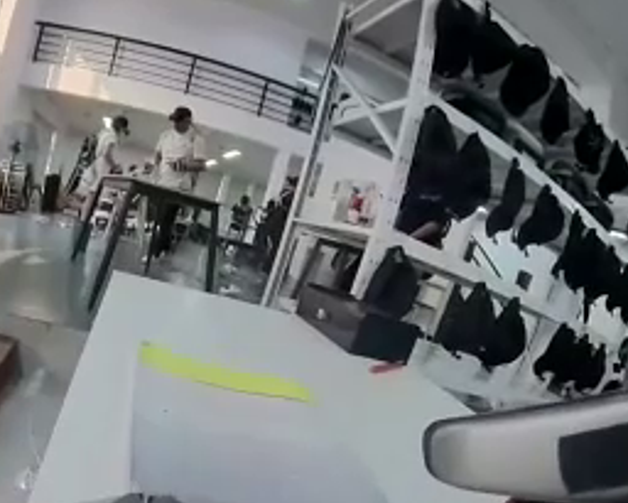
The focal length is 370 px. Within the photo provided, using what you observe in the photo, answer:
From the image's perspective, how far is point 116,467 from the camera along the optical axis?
162mm

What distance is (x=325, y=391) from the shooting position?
0.43 meters

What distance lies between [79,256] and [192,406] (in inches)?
115.74

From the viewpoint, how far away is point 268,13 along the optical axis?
6.10 m

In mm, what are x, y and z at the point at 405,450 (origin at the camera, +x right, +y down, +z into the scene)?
(100, 182, 348)

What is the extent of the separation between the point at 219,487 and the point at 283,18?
23.923 feet

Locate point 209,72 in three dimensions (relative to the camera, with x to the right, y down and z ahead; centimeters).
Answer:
(-149.6, -301.0, 589.1)

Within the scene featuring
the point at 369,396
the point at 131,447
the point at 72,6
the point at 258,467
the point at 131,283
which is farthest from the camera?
the point at 72,6

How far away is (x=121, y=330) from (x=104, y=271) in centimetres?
144.9

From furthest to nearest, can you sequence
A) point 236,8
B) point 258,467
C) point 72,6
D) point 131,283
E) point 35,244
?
point 236,8 → point 72,6 → point 35,244 → point 131,283 → point 258,467

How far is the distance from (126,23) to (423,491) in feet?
22.60

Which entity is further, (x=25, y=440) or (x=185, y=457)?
(x=25, y=440)

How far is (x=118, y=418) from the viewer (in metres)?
0.21

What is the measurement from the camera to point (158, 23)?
17.691ft

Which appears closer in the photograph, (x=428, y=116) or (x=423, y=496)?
(x=423, y=496)

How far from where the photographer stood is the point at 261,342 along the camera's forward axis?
0.53 m

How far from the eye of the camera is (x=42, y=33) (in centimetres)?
455.8

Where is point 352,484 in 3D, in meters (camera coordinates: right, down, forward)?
(0.038, 0.159, 0.245)

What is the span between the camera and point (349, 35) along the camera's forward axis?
1633mm

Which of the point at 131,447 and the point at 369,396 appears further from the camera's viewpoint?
the point at 369,396

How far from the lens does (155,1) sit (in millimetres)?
5307

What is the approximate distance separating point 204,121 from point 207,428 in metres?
6.40

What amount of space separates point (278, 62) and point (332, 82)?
5.42 metres
